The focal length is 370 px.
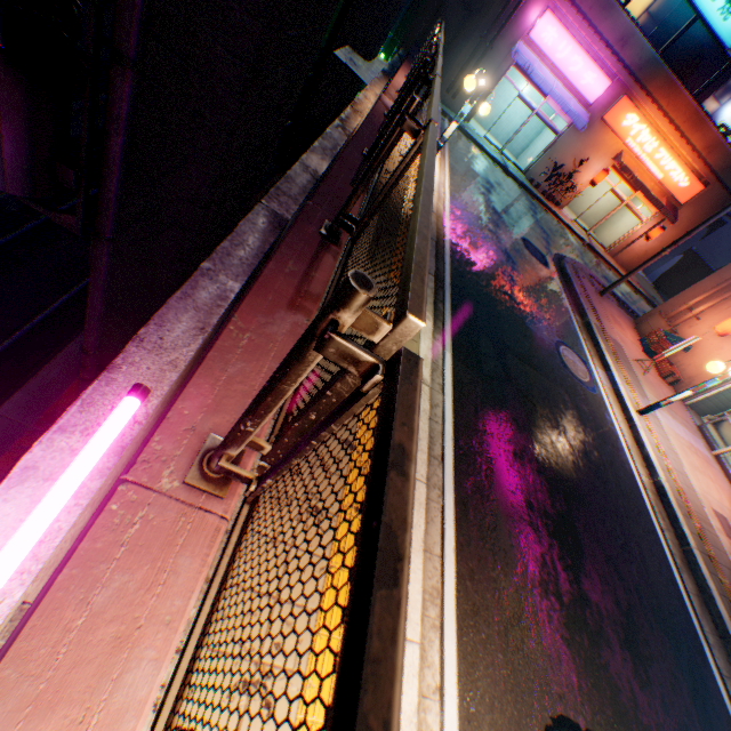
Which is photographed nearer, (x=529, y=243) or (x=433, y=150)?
(x=433, y=150)

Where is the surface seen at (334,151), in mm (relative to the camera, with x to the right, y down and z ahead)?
(-574, -3914, 6680)

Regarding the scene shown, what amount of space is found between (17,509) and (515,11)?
22848 mm

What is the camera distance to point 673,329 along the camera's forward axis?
45.0 feet

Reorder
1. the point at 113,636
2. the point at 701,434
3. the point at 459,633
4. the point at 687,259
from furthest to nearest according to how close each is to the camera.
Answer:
the point at 687,259 > the point at 701,434 > the point at 459,633 > the point at 113,636

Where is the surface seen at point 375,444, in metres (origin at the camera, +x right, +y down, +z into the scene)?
(0.02, 0.17, 0.80)

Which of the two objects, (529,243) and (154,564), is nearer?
(154,564)

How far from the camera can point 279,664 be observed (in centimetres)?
232

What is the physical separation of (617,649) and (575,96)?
75.3 feet

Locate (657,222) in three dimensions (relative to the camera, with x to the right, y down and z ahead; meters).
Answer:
(17.04, -8.37, 21.34)

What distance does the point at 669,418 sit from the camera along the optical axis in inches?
417

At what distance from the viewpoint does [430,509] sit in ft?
13.0

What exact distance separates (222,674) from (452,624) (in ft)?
7.06

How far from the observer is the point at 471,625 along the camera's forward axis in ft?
11.5

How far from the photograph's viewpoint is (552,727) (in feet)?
11.1

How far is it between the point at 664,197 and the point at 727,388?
1407cm

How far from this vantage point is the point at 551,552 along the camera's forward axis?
4730mm

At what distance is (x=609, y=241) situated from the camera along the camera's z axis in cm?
2334

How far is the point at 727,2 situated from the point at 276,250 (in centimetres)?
2401

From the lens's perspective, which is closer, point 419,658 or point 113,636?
point 113,636

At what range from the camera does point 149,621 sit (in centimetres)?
133

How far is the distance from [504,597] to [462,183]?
496 inches

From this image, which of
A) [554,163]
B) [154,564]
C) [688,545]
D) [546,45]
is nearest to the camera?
[154,564]
